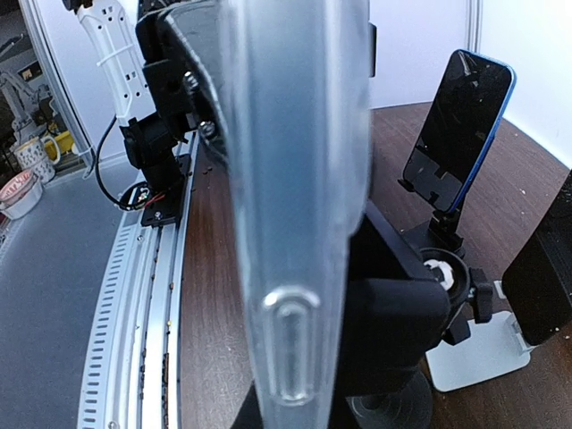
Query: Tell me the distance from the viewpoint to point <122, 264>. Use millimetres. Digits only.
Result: 389
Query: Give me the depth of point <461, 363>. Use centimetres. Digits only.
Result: 23.0
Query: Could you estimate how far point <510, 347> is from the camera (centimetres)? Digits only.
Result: 22.6
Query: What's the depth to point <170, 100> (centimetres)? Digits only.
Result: 12.4
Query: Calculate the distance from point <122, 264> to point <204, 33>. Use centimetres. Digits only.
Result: 39.7
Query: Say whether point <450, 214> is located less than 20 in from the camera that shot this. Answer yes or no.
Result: Yes.
